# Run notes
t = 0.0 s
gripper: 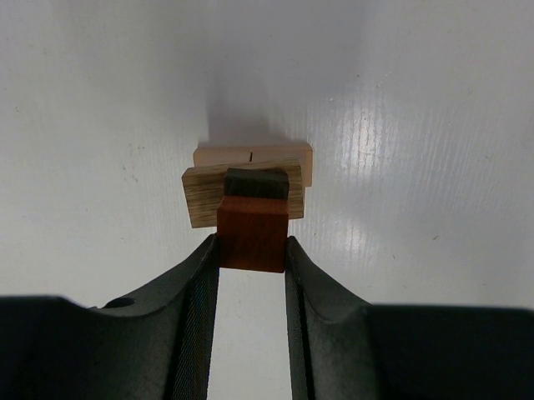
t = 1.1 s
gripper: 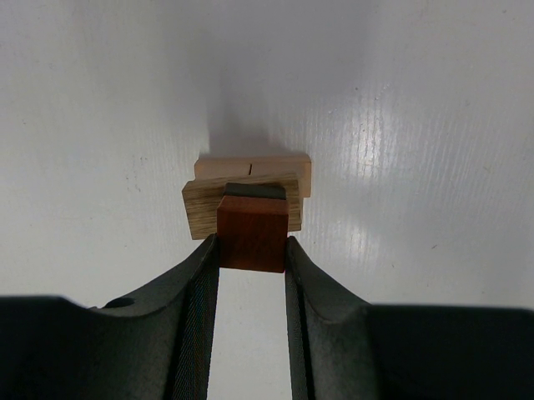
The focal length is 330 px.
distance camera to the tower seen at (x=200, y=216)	17 cm.
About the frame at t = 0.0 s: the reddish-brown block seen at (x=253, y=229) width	3 cm.
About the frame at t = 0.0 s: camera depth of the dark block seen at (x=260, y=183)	15 cm.
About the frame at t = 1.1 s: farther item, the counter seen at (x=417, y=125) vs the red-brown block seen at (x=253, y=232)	The counter.
